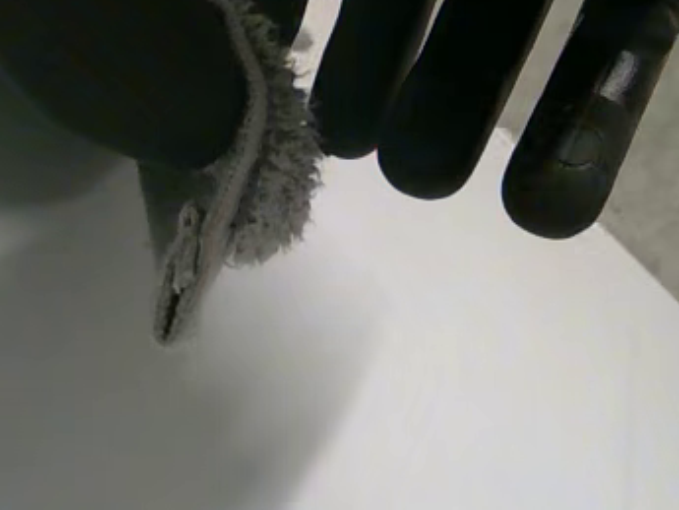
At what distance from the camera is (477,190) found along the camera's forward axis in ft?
1.589

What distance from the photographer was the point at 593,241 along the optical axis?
0.601 m

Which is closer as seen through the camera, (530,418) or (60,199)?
(60,199)

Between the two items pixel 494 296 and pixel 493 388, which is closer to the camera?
pixel 493 388

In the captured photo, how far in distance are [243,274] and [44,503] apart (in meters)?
0.112

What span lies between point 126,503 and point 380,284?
0.163 metres

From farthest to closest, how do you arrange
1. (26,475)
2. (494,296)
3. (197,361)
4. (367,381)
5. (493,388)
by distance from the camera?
(494,296), (493,388), (367,381), (197,361), (26,475)

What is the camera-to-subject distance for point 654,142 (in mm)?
628

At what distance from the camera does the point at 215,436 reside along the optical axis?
0.206 metres

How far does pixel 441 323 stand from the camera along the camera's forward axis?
332 mm

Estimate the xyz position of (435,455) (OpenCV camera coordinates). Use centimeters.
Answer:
(3.3, 6.8, 26.9)

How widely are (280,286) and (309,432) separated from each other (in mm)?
57

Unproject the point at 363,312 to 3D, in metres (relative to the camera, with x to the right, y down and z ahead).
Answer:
(0.009, 0.021, 0.295)

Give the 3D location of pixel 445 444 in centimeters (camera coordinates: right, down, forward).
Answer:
(3.7, 6.6, 27.7)

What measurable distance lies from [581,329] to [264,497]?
0.286 metres

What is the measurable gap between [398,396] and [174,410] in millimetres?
98

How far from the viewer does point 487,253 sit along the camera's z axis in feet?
1.378

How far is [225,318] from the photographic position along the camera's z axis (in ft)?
0.785

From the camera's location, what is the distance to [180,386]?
209 millimetres

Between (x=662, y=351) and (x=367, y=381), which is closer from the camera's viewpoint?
(x=367, y=381)

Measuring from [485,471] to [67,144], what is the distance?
0.183m

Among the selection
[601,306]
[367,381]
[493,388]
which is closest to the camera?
[367,381]

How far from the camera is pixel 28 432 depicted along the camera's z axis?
0.559ft
